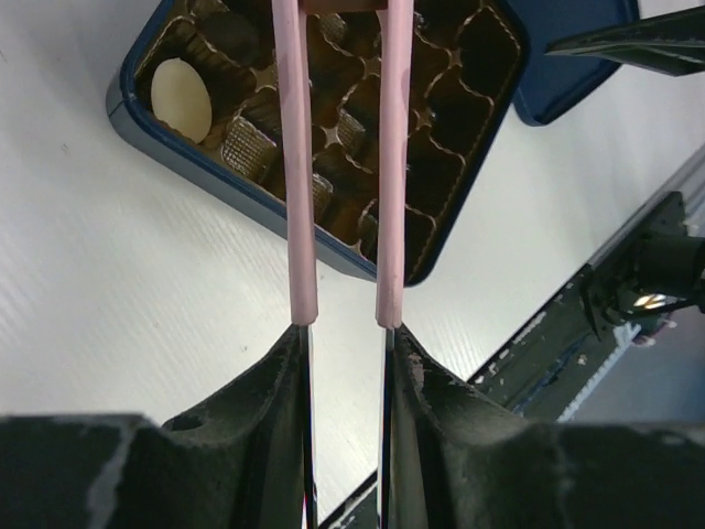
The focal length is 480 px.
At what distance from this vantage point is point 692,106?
1.760ft

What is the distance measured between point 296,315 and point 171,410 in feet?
0.57

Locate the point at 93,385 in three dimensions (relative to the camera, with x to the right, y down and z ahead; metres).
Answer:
(-0.131, 0.061, 0.239)

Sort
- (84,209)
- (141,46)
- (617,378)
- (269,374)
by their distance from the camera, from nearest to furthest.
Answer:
(269,374), (141,46), (84,209), (617,378)

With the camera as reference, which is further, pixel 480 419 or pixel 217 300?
pixel 217 300

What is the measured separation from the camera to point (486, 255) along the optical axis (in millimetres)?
383

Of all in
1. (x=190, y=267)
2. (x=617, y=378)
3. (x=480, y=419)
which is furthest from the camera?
(x=617, y=378)

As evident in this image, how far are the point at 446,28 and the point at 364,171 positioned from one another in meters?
0.10

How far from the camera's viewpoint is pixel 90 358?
9.31 inches

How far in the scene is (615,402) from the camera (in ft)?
1.72

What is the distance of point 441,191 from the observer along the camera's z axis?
292 millimetres

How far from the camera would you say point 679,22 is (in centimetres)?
20.8

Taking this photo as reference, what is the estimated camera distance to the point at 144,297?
0.809 ft

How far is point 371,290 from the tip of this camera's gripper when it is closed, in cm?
17.8

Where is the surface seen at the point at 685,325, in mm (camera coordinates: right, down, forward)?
(422, 78, 596)

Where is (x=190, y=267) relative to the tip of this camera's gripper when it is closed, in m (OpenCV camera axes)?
(-0.086, -0.018, 0.108)

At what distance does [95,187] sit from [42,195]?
0.073ft

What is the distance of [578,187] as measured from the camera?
440 millimetres

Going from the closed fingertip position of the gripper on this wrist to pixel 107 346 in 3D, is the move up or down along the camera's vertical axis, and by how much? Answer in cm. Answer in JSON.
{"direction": "down", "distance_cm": 2.2}

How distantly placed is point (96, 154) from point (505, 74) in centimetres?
24.2

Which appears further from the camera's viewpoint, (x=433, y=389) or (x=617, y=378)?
(x=617, y=378)

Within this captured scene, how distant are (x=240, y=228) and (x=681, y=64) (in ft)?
0.81

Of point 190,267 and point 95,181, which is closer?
point 95,181

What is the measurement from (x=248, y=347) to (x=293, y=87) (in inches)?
8.00

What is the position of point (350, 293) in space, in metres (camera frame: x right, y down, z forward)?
(-0.001, 0.019, 0.316)

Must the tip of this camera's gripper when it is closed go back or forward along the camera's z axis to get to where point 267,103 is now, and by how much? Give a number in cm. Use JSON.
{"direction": "forward", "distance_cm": 8.5}

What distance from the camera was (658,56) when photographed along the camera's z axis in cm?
23.9
